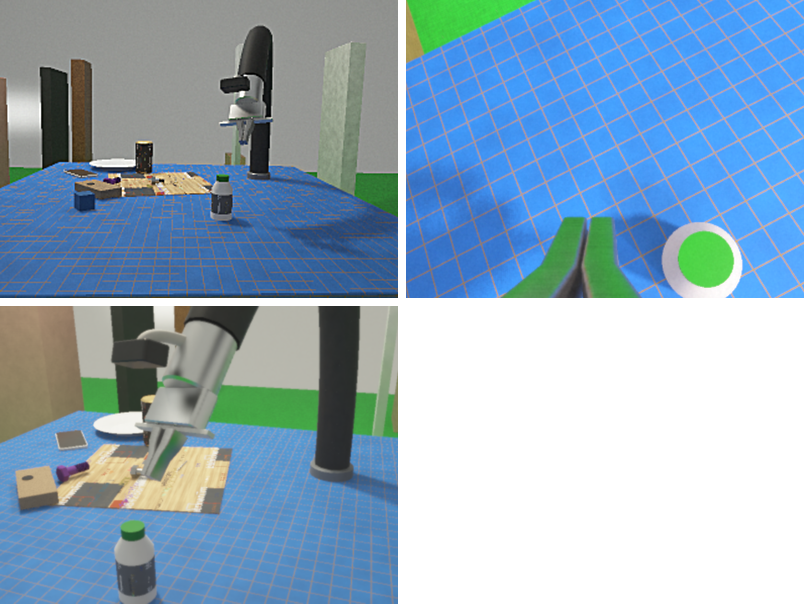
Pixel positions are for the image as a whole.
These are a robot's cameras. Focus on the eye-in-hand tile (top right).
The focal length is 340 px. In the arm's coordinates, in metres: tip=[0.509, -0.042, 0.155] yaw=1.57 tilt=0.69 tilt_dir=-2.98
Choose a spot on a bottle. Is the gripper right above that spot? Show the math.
Bottle: at (702, 263)
Going straight down, the gripper lands at: (638, 262)
Offset right in the picture ≈ 0.044 m
Offset up in the picture ≈ -0.005 m
Picture right, in the arm's axes = (cos(yaw), sin(yaw)) = (cos(1.57), sin(1.57)) = (0.001, 1.000)
Picture up, in the arm's axes = (-sin(yaw), cos(yaw)) = (-1.000, 0.001)
Move = offset right * picture right + offset up * picture up = 0.044 * (0.001, 1.000) + (-0.005) * (-1.000, 0.001) = (0.005, 0.044) m
Goal = tip + move = (0.509, -0.042) + (0.005, 0.044) = (0.514, 0.002) m
Length of the move = sqrt(0.005^2 + 0.044^2) = 0.044 m
Lined up (within 0.02 m)? 0.044 >= 0.02, so no
